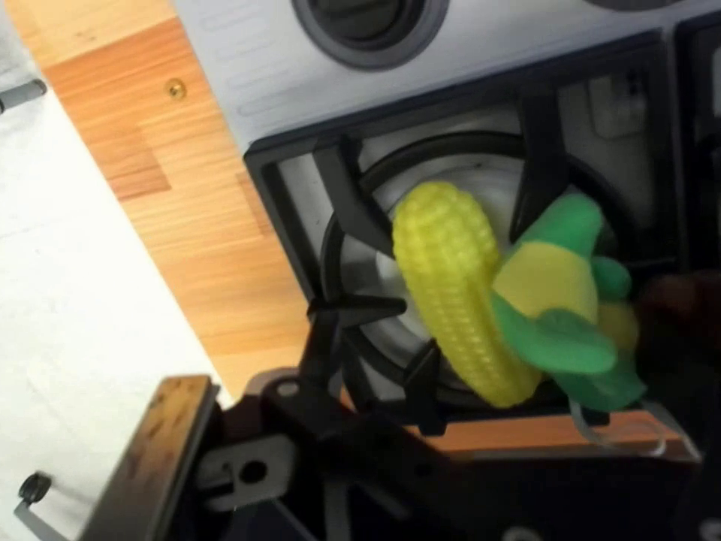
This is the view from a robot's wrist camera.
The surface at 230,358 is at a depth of 30.1 cm.
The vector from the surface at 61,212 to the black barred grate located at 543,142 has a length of 107.8 cm.
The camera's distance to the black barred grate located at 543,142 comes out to 16.0 cm.
